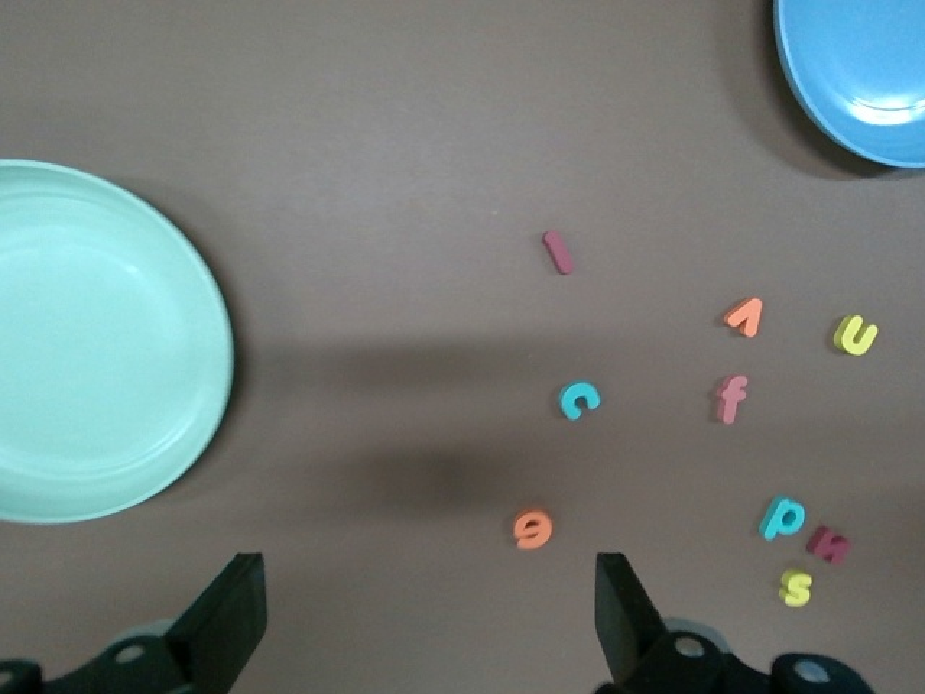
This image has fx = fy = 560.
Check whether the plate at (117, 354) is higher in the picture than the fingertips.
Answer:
yes
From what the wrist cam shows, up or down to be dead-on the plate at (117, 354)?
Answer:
up
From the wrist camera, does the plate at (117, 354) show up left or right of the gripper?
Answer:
left
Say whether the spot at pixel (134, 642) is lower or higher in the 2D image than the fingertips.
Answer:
lower
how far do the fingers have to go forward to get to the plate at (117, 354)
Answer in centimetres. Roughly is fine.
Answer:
16
